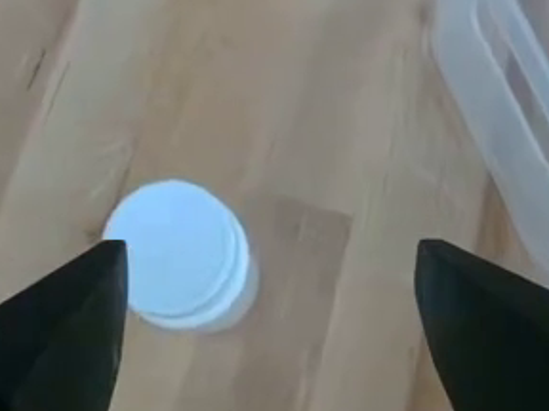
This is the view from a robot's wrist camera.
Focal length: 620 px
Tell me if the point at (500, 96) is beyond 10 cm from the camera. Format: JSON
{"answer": true}
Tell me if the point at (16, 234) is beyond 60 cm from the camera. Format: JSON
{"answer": false}
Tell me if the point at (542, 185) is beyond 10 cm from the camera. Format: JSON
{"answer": true}
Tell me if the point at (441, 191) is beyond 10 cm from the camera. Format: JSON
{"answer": true}
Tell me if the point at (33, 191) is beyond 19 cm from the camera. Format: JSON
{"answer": true}
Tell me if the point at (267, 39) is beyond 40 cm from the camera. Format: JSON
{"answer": false}
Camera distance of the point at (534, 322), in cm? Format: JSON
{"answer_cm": 7.8}
